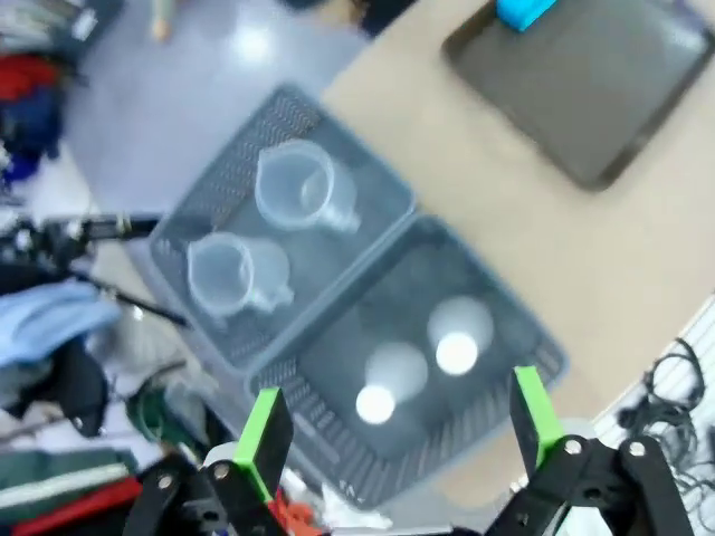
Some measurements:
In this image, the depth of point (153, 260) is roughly 49.0cm.
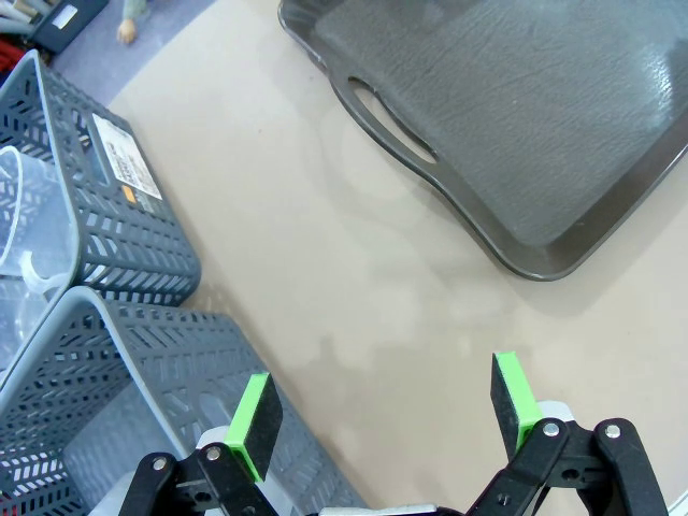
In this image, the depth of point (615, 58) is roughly 21.7cm.
